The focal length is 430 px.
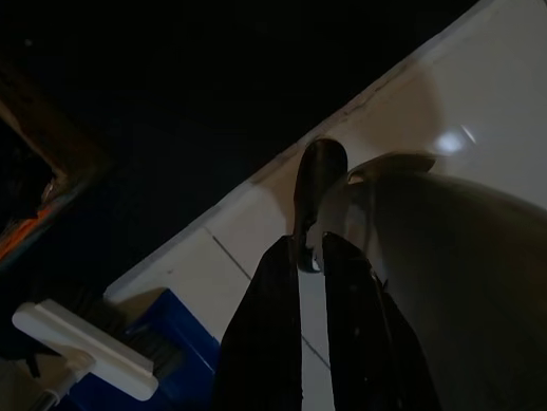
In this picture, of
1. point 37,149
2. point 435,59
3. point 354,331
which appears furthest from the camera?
point 435,59

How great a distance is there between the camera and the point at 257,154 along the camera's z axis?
0.608 m

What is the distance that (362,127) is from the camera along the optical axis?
0.605m

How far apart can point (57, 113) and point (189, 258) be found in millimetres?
259

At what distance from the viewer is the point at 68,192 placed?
0.459m

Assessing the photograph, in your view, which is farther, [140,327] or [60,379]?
[140,327]

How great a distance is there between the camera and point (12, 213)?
1.375 feet

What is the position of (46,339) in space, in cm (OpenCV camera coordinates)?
(-28.1, 16.6, 53.7)

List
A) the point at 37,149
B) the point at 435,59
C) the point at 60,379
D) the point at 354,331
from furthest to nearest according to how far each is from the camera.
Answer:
1. the point at 435,59
2. the point at 60,379
3. the point at 37,149
4. the point at 354,331

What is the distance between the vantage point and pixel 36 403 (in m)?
0.474

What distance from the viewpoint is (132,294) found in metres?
0.634

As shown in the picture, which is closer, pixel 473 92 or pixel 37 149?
pixel 37 149

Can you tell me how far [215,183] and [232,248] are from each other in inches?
4.00

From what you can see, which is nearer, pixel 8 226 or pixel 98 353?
pixel 8 226

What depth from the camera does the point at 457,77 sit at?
59.9 centimetres

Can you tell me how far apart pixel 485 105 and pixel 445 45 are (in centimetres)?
10.4

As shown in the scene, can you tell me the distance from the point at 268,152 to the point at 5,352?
1.525 ft

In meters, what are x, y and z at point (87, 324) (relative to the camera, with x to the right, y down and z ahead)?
(-0.240, 0.154, 0.557)

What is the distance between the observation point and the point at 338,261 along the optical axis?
0.293 ft

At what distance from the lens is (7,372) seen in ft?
1.977

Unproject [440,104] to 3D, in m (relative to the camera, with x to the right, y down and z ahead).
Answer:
(0.238, -0.144, 0.605)

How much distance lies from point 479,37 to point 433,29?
0.071 m

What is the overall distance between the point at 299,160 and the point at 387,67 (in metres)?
0.175
